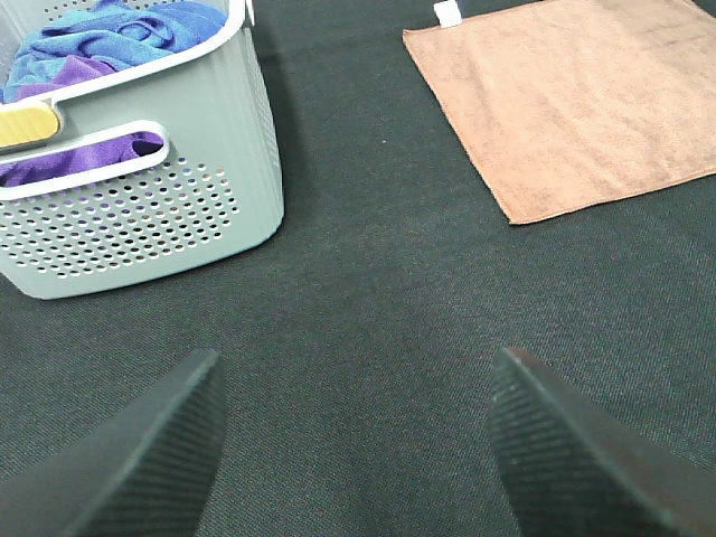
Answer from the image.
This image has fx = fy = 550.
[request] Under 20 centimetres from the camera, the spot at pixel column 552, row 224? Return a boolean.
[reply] False
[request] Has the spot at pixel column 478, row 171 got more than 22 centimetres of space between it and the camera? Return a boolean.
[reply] True
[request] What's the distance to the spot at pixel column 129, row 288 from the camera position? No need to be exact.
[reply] About 47 centimetres from the camera.
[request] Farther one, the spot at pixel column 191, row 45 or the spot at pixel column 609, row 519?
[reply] the spot at pixel column 191, row 45
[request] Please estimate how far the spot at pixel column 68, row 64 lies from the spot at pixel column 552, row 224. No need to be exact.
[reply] It's about 44 centimetres.
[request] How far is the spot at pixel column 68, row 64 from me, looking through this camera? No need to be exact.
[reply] Roughly 48 centimetres from the viewpoint.
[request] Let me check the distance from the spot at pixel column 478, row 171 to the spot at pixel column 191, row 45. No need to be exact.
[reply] The distance is about 33 centimetres.
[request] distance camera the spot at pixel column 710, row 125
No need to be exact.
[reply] That's 51 centimetres.
